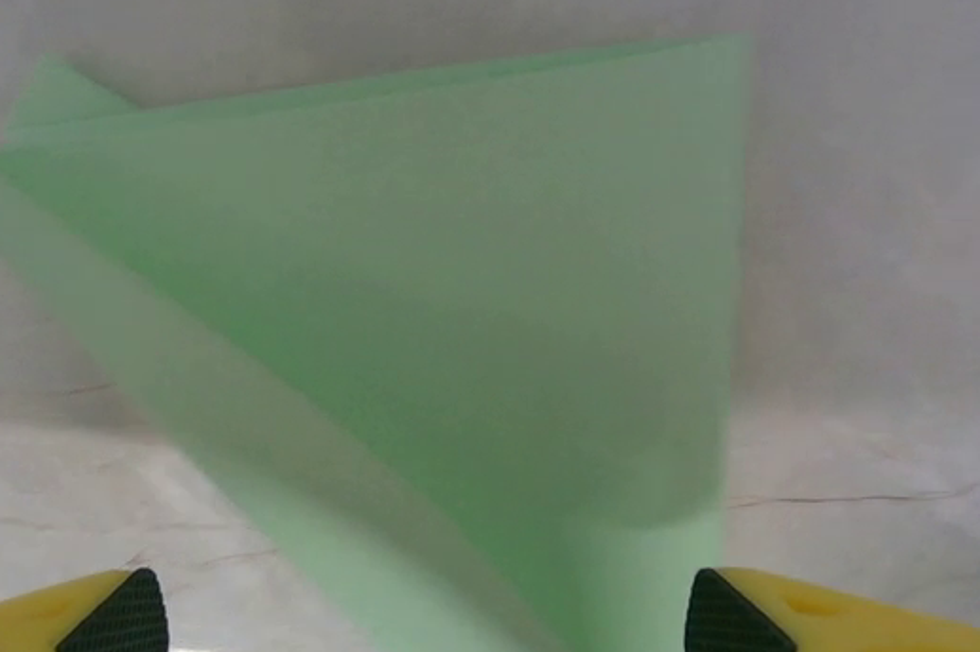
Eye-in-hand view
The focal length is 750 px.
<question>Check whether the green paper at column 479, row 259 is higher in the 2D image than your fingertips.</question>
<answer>yes</answer>
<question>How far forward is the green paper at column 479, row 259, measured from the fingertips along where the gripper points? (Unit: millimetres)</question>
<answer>29</answer>
